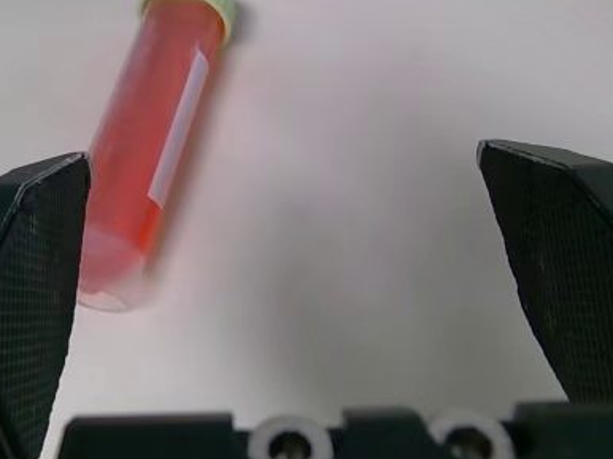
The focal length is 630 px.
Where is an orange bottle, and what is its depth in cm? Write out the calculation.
Pixel: (186, 8)
Endpoints: (101, 124), (181, 150)
Apparent size = sqrt((181 - 101)^2 + (150 - 124)^2) = 84 px
Real size: about 2.6 cm
Depth = focal length * real size / apparent size = 630 * 2.6 / 84 = 19.5 cm
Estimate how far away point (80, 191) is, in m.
0.097
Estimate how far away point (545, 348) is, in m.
0.085
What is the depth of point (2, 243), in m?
0.069
